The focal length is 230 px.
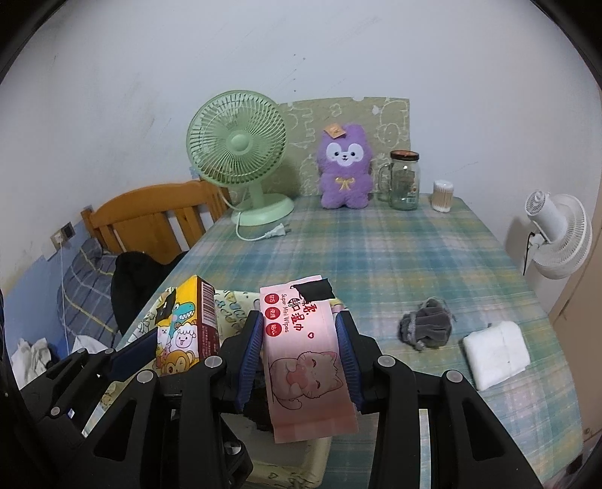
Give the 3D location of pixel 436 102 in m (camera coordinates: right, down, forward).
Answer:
(0.366, -0.420, 0.430)

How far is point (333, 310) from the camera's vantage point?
125 mm

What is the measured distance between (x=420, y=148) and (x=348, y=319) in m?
0.616

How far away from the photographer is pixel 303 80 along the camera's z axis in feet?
1.544

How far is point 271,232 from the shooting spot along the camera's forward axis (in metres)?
0.486

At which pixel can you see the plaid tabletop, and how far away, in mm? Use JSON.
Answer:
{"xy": [395, 256], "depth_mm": 384}

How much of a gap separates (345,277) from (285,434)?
0.291m

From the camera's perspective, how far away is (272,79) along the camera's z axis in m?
0.477

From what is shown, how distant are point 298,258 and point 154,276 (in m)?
0.641

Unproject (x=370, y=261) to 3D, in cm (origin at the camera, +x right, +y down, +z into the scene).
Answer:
(12.2, 0.3, 38.4)

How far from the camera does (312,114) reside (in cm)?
52.7

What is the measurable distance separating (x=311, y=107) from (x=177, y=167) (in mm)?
477

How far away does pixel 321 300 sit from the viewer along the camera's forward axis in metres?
0.128

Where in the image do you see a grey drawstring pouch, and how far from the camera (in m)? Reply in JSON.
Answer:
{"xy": [427, 329], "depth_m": 0.213}

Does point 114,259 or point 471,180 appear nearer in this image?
point 471,180

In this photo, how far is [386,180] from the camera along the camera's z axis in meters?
0.567

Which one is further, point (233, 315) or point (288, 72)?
point (288, 72)

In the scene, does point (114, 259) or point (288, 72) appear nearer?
point (288, 72)

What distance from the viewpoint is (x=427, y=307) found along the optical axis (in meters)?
0.232
